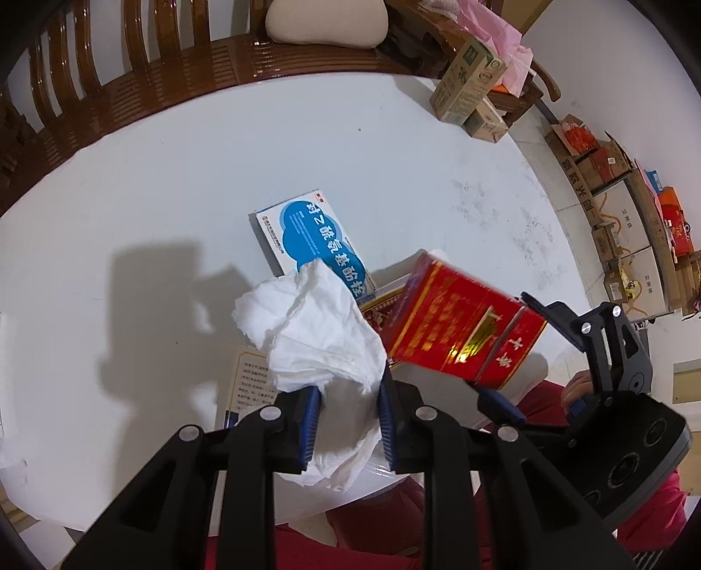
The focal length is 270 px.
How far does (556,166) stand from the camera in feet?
4.127

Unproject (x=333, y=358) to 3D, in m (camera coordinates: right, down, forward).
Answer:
(-0.005, 0.022, 0.092)

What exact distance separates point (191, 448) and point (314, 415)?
0.043 meters

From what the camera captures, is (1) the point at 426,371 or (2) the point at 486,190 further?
(2) the point at 486,190

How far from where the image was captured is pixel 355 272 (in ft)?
0.654

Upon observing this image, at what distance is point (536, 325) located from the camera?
0.412 feet

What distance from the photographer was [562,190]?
3.947 feet

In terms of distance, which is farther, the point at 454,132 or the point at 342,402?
the point at 454,132

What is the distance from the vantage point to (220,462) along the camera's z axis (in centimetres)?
6.1

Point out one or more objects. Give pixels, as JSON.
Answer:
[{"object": "wooden bench", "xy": [132, 57]}]

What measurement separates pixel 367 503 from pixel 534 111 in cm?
268.7

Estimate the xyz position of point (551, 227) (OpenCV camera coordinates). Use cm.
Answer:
(29.9, -9.8, 30.3)

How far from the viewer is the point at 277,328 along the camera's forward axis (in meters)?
0.090

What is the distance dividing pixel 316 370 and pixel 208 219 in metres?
0.183

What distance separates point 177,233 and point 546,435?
0.320m

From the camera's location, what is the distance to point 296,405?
0.267ft

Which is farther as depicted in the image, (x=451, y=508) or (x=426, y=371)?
(x=426, y=371)

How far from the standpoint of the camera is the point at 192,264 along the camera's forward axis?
0.636ft
